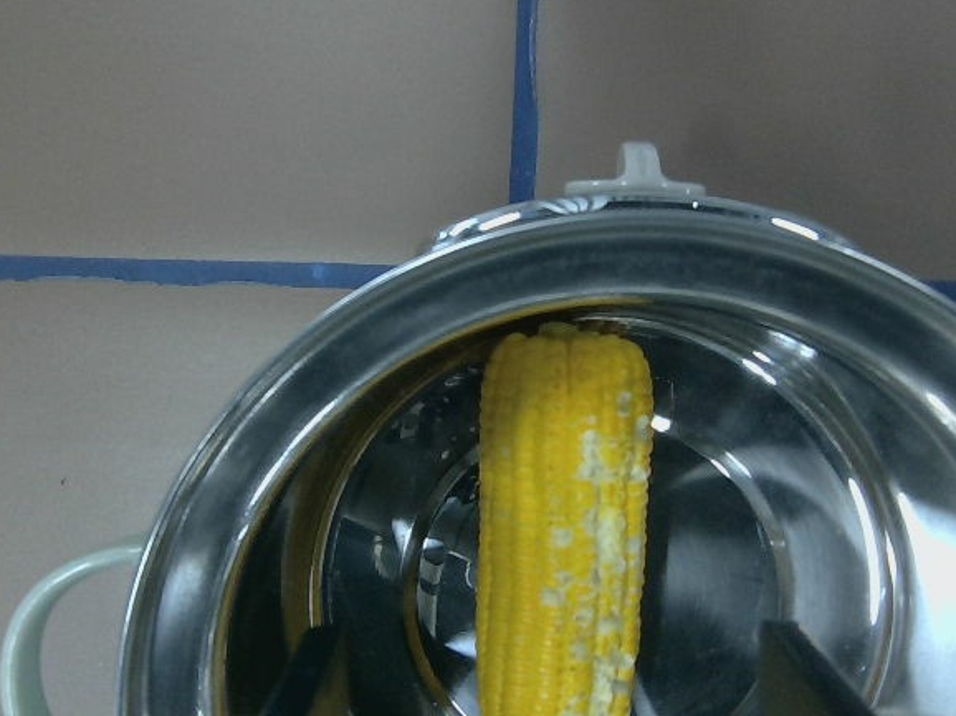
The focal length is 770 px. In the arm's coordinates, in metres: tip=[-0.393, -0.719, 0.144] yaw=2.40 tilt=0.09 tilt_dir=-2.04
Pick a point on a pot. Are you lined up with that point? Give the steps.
Pot: at (831, 495)
Spot straight below the gripper: (539, 580)
Offset right in the picture: about 0.096 m
Offset up in the picture: about 0.016 m
Picture right, in the arm's axes = (cos(yaw), sin(yaw)) = (cos(2.40), sin(2.40)) = (-0.737, 0.675)
Picture up, in the arm's axes = (-sin(yaw), cos(yaw)) = (-0.675, -0.737)
Move = offset right * picture right + offset up * picture up = 0.096 * (-0.737, 0.675) + 0.016 * (-0.675, -0.737) = (-0.082, 0.053) m
Goal = tip + move = (-0.393, -0.719) + (-0.082, 0.053) = (-0.475, -0.666) m
Distance to move = sqrt((-0.082)^2 + 0.053^2) = 0.098 m
Lined up (within 0.02 m)? 0.098 >= 0.02, so no
